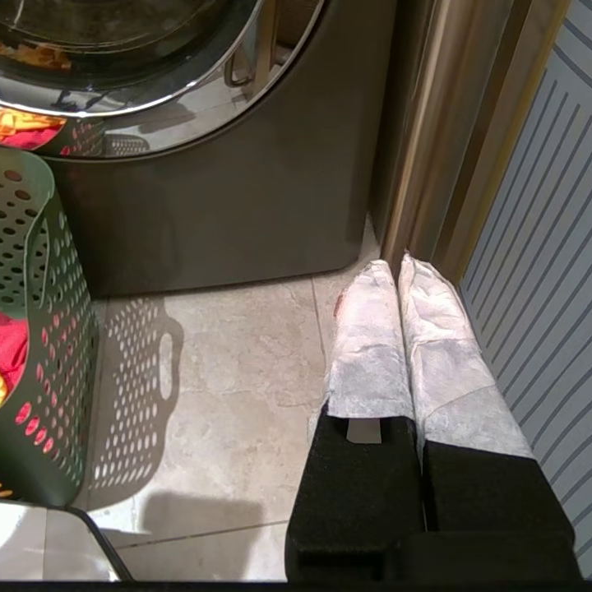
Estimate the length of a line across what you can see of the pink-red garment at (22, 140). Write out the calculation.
Real span ≈ 5.9 cm
Opposite edges: (2, 143), (53, 137)
Span in pixels = √((53 − 2)² + (143 − 137)²) = 51 px
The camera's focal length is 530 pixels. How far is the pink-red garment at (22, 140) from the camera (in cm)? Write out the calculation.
Distance = focal length × real span / span in pixels = 530 × 5.9 / 51 = 61.3 cm
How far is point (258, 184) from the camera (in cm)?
72.7
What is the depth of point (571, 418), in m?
0.254
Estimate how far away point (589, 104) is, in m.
0.221
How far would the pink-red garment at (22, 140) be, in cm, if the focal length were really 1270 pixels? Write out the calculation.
Distance = focal length × real span / span in pixels = 1270 × 5.9 / 51 = 146.9 cm
